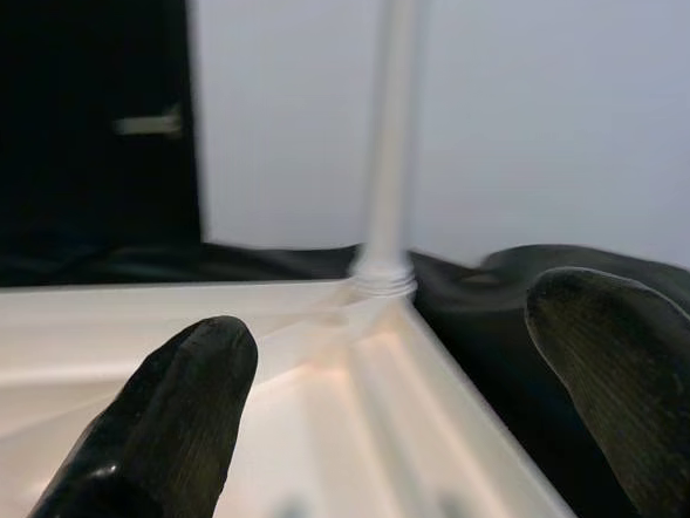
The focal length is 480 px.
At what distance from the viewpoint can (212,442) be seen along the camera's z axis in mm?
76

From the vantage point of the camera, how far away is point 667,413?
0.204ft

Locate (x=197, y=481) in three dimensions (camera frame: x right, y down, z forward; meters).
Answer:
(-0.022, 0.033, 0.070)

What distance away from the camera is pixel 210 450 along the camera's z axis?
0.075 m

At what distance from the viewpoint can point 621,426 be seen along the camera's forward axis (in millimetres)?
71

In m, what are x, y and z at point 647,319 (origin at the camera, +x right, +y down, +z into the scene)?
(0.046, 0.009, 0.072)

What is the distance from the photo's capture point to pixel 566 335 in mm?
87

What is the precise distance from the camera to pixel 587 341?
80 mm

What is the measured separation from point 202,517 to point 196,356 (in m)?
0.024

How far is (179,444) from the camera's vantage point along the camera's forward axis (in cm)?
6.6

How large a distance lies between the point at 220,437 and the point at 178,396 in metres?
0.015

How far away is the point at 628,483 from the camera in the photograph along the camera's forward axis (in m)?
0.072

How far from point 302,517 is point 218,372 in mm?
190

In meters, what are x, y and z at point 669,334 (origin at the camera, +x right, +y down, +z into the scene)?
(0.047, 0.011, 0.068)

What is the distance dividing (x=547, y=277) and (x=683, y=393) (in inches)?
1.71

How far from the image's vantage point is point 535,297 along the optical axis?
0.102 meters
